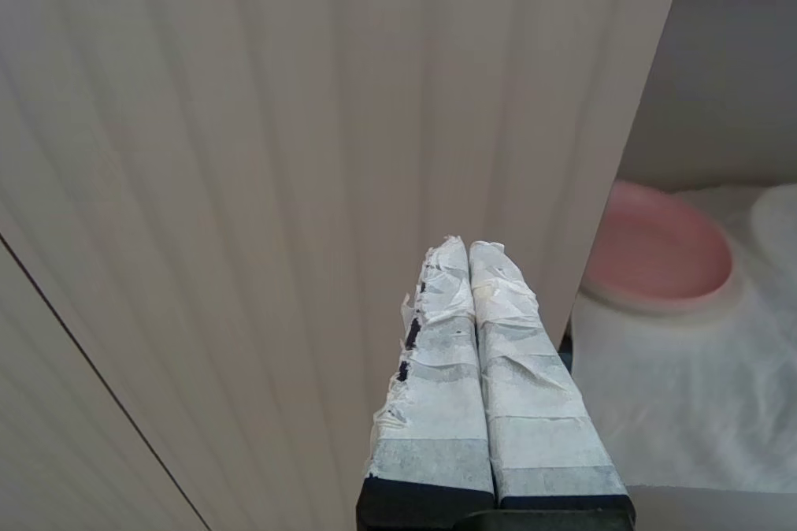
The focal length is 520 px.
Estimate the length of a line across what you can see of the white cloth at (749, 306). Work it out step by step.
Actual span: about 37.8 cm
Endpoints: (749, 191), (749, 490)
Span in the image = 490 - 191 = 299 px
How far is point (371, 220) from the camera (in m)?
0.336
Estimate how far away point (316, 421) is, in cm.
51.4
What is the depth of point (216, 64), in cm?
26.8
